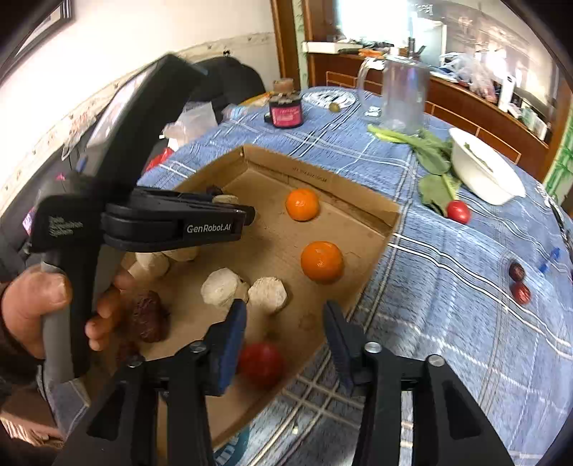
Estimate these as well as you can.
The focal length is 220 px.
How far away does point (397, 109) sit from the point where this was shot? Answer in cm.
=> ~27.1cm.
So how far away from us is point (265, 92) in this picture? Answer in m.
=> ~1.106m.
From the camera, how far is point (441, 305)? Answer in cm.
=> ~15.0cm.
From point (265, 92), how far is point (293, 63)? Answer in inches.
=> ~11.3in.
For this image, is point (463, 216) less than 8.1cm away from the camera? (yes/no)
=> No.
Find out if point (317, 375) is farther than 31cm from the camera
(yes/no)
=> No.
